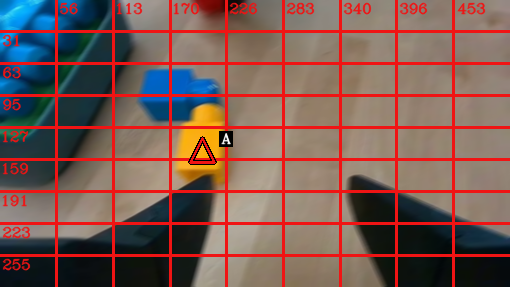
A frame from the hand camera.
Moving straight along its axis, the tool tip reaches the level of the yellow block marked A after 2.9 in.
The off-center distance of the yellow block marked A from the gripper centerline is 1.9 in left.
